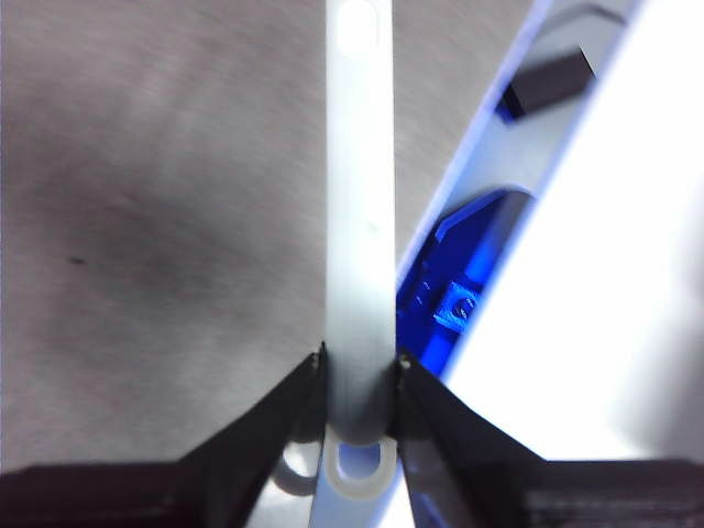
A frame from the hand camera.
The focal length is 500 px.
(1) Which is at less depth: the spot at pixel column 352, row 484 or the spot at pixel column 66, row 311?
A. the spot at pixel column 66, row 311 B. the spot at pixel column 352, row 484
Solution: B
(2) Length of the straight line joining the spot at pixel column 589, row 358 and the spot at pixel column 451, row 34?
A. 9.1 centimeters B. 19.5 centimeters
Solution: B
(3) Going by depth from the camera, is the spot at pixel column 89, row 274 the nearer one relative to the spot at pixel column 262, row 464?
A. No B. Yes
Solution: A
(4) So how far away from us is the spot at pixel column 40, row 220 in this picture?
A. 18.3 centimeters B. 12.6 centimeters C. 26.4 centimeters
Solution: C
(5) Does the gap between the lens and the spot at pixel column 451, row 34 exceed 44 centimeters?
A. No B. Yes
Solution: A
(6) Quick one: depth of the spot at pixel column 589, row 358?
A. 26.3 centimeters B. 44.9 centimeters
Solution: A
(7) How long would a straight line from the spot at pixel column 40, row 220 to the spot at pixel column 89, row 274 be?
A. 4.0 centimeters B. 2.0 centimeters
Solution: A
